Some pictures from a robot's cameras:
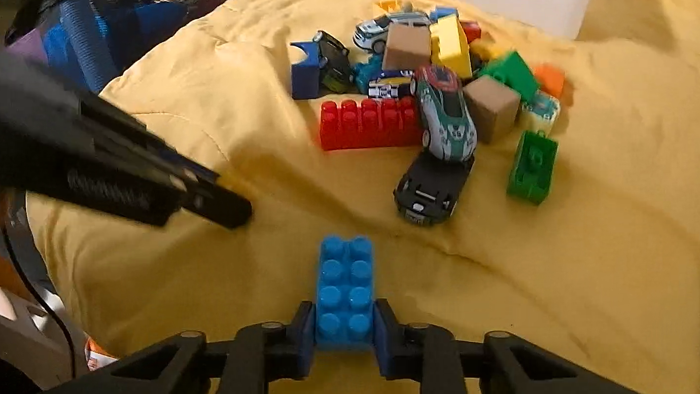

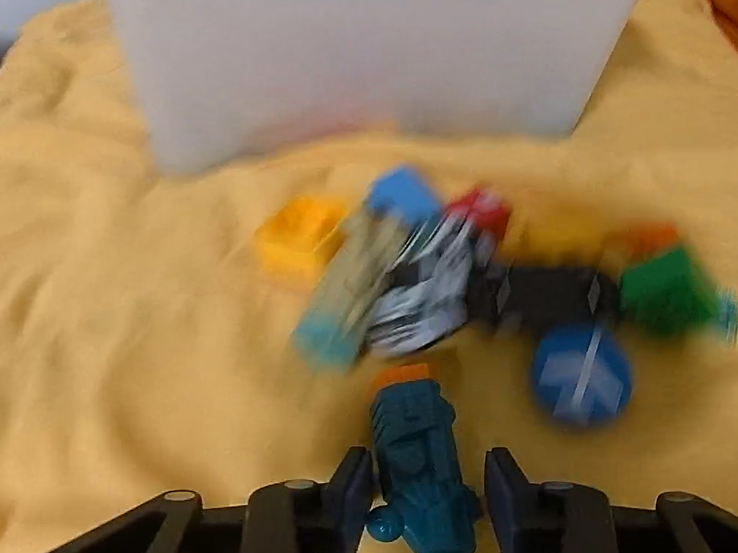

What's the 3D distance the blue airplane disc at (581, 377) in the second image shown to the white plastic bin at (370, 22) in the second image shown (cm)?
16.2 centimetres or so.

